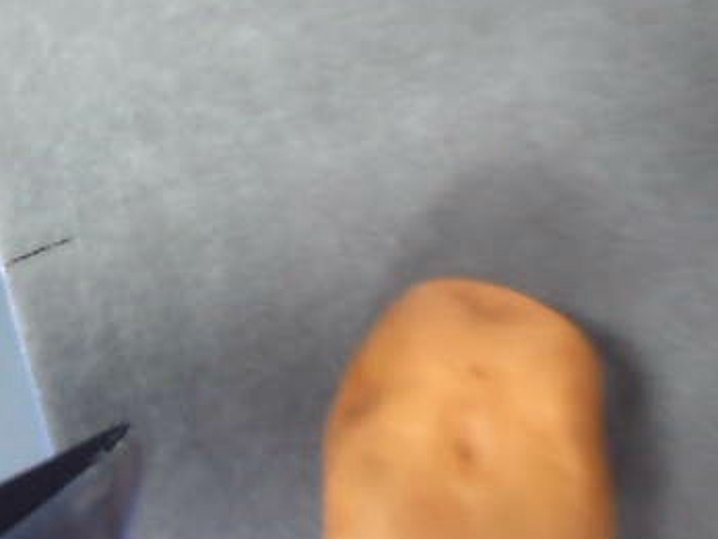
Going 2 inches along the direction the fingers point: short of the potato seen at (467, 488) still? no
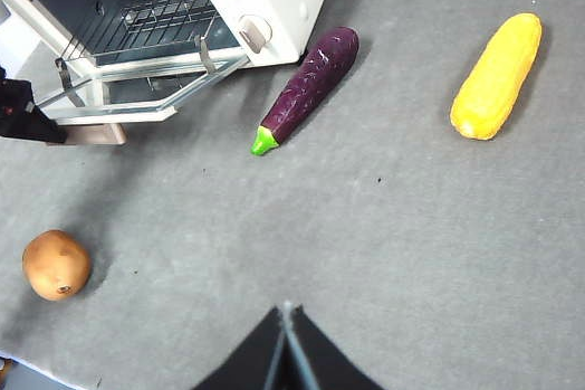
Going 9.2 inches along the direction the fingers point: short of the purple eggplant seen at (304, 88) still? yes
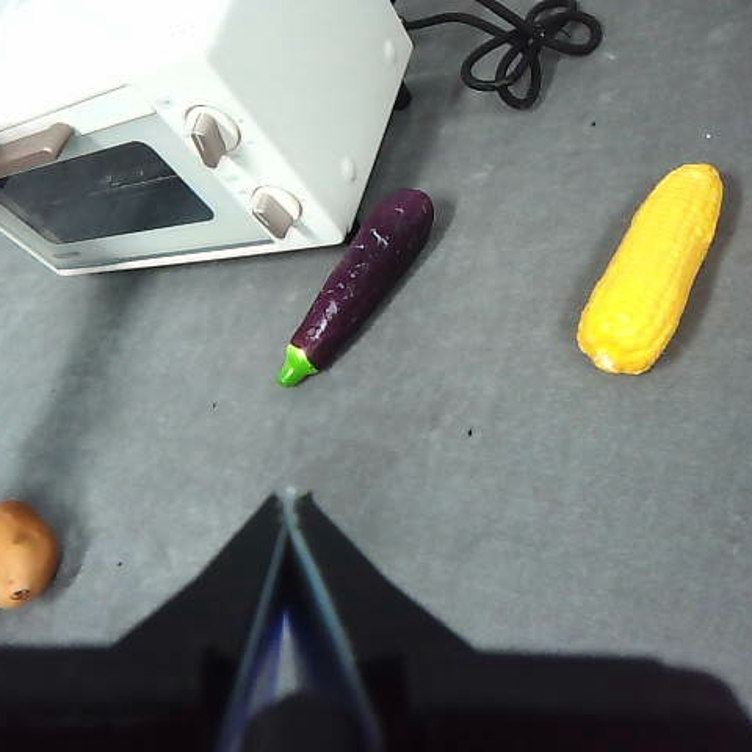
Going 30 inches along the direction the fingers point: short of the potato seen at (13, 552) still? no
